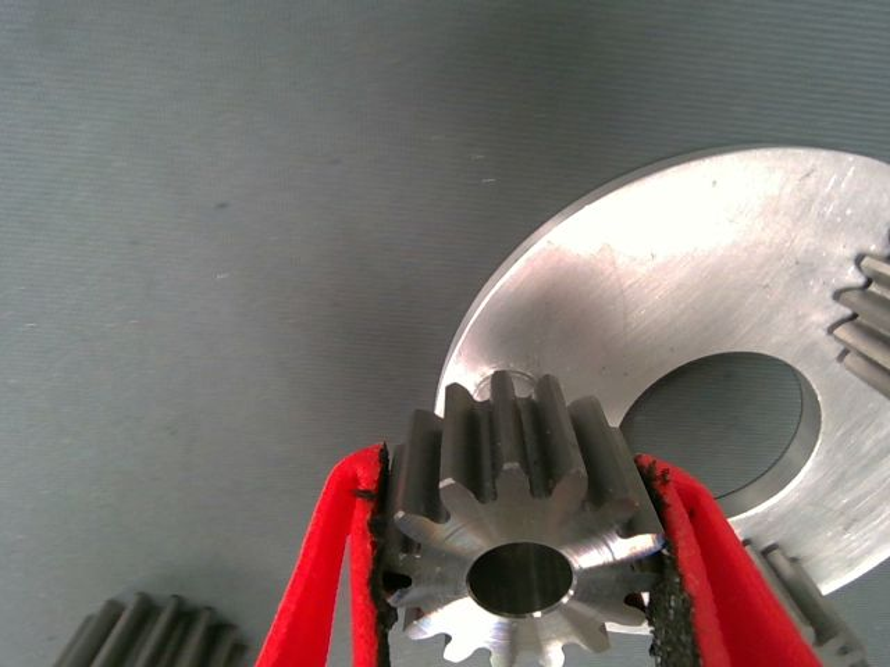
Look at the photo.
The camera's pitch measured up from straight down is 24 degrees.
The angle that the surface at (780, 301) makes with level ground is 5 degrees.
